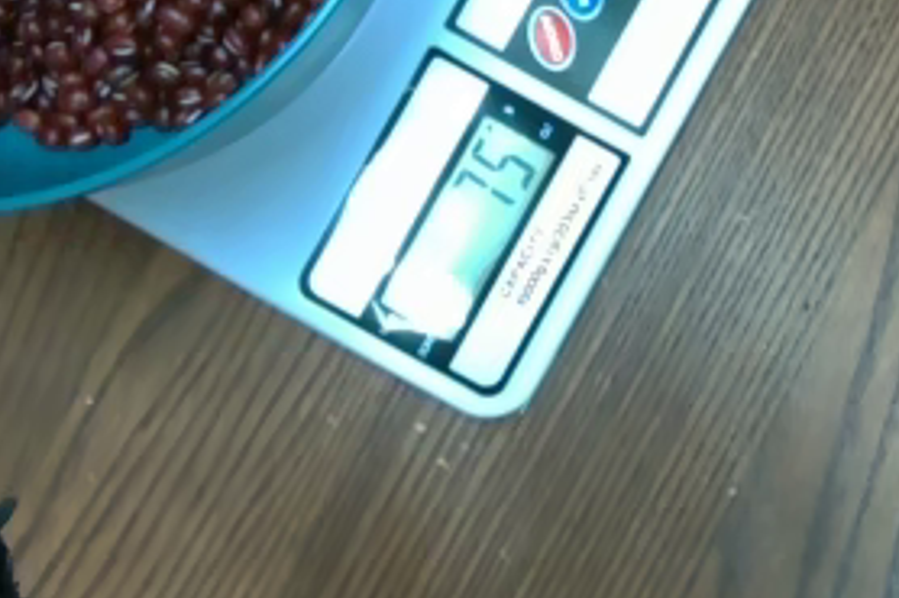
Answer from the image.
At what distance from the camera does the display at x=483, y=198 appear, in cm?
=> About 25.6 cm.
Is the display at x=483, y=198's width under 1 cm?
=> no
